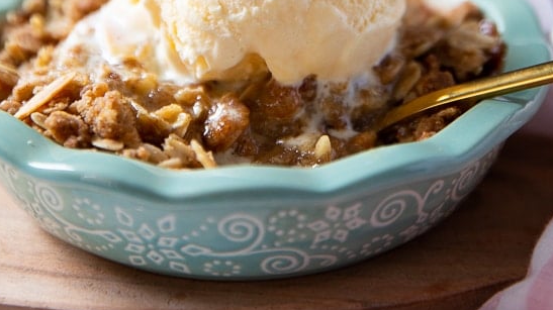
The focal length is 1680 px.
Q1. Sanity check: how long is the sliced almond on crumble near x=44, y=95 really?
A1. Roughly 1.6 centimetres

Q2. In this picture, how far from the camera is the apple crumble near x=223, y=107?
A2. Roughly 37.1 centimetres

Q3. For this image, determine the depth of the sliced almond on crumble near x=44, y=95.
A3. Roughly 37.2 centimetres

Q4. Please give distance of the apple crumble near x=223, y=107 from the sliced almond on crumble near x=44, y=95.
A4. Roughly 4.0 centimetres

